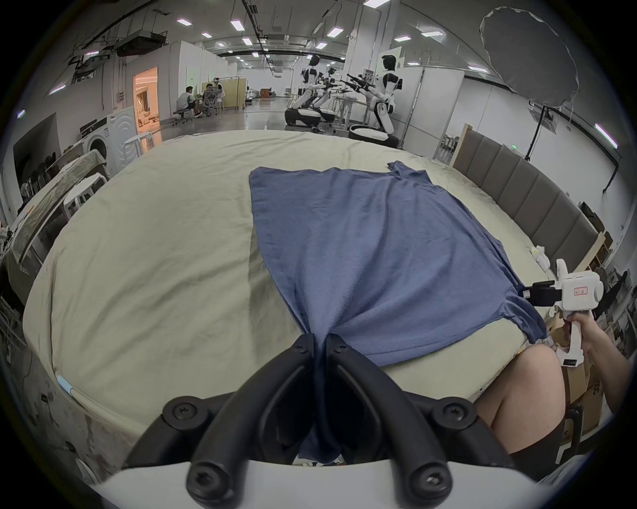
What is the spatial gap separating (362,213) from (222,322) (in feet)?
0.858

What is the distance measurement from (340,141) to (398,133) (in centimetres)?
322.2

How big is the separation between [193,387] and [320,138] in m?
0.977

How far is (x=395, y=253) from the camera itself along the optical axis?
243 millimetres

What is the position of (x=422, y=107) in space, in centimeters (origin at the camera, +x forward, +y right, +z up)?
(223.9, 178.2, 253.1)

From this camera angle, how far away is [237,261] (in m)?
0.236

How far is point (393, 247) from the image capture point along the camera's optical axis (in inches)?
9.88

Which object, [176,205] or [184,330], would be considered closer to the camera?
[184,330]

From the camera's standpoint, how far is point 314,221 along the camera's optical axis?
27.0cm

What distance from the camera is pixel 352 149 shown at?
0.720 metres

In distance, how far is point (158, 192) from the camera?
0.336 metres

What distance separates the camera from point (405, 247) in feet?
0.849

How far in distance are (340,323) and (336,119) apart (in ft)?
18.179

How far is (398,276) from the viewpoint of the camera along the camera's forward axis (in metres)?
0.223

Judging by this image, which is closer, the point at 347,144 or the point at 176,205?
the point at 176,205

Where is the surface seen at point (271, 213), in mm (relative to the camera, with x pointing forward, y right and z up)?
(281, -72, 64)

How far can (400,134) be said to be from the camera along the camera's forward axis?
2.997m

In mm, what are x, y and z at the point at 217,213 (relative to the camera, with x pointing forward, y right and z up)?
(300, -181, 75)

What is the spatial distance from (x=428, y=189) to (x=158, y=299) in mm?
696

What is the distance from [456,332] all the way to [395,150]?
109.3 centimetres

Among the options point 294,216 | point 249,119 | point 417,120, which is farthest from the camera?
point 249,119

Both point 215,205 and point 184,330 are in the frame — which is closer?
point 184,330

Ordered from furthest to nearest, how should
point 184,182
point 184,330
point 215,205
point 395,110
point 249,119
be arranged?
point 249,119, point 395,110, point 184,182, point 215,205, point 184,330
